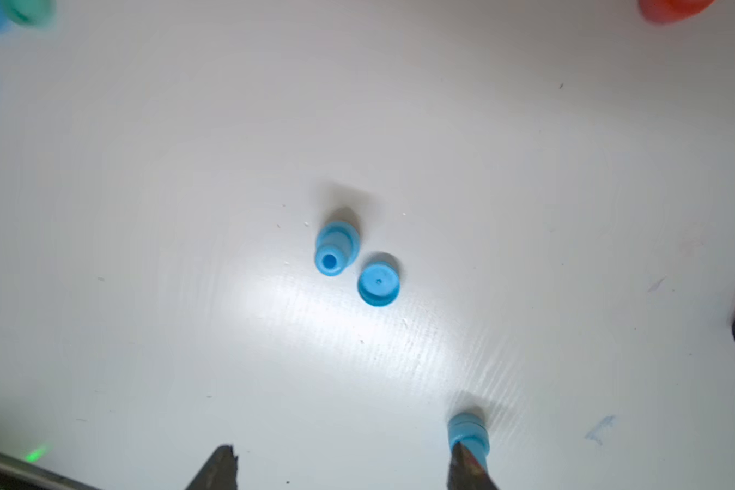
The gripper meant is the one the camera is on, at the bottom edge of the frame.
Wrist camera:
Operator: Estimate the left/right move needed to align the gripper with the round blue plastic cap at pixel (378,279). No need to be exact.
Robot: Seen from the wrist camera, the round blue plastic cap at pixel (378,279) is offset from the fingertips by 2 cm to the right.
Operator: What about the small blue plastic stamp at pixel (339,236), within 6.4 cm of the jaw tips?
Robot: no
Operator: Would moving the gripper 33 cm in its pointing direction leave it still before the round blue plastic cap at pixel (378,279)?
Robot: no
